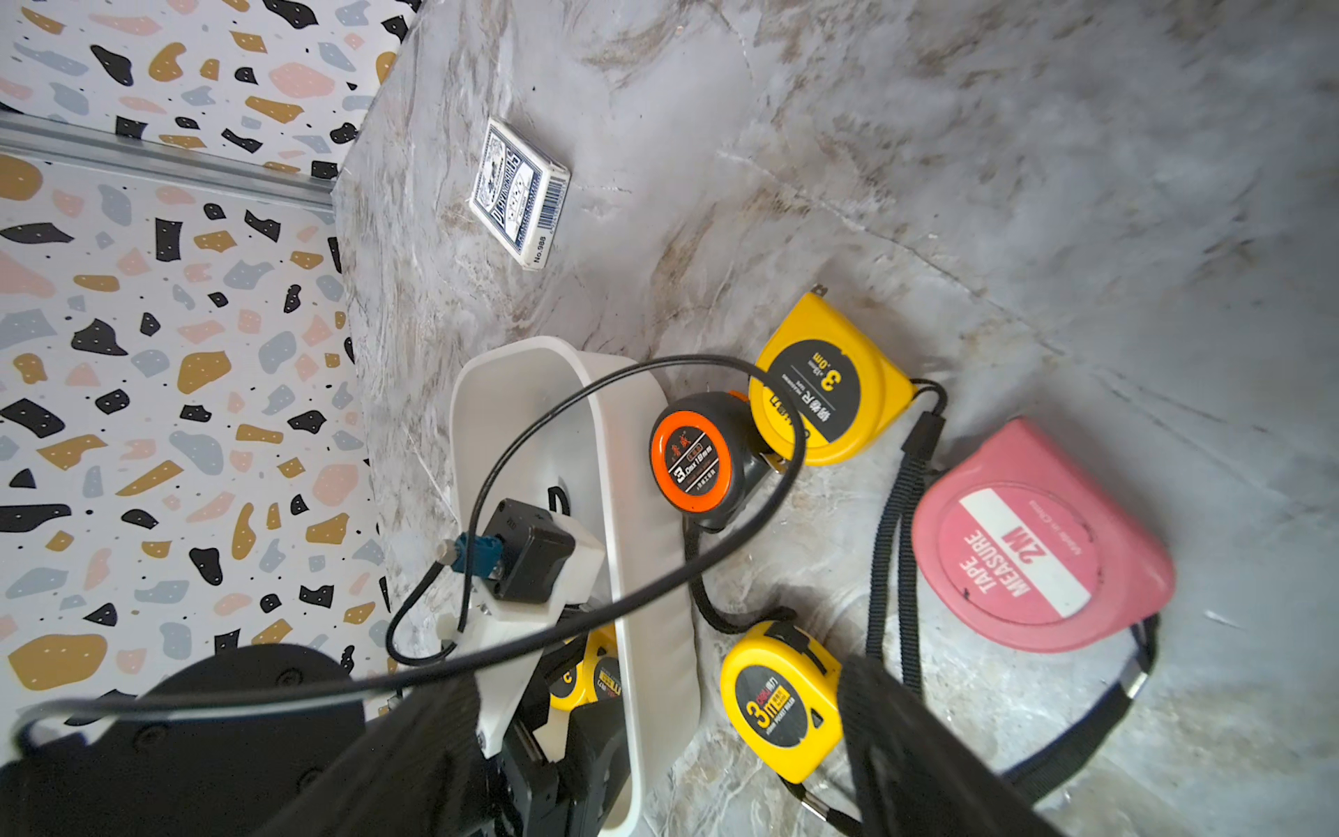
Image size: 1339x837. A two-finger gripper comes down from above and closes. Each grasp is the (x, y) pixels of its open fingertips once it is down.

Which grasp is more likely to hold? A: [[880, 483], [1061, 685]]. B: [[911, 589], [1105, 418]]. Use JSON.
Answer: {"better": "B", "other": "blocked"}

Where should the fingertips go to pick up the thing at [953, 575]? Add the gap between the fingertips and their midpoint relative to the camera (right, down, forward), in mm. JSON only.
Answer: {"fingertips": [[930, 443], [1130, 658]], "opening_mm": 80, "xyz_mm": [122, 39, 159]}

